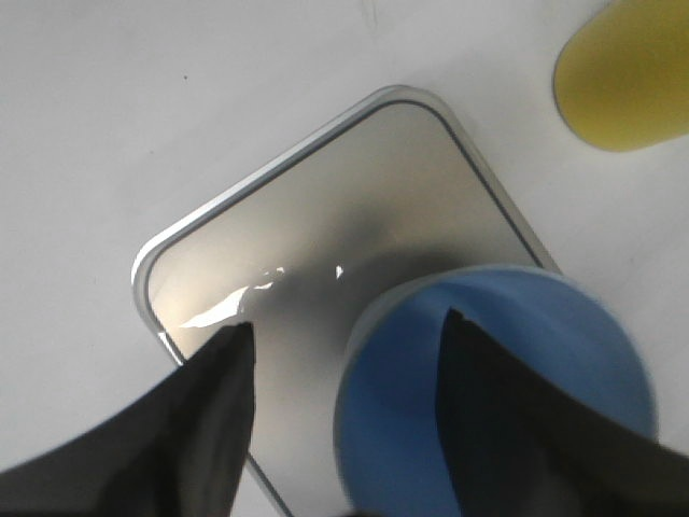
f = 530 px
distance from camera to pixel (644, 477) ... 6.3 cm
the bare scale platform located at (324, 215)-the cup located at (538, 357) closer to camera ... the cup
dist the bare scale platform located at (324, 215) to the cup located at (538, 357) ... 9.0 cm
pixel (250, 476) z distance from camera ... 23.5 cm
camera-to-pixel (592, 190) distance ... 24.5 cm
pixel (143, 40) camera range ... 23.4 cm
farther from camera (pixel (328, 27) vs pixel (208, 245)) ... pixel (328, 27)
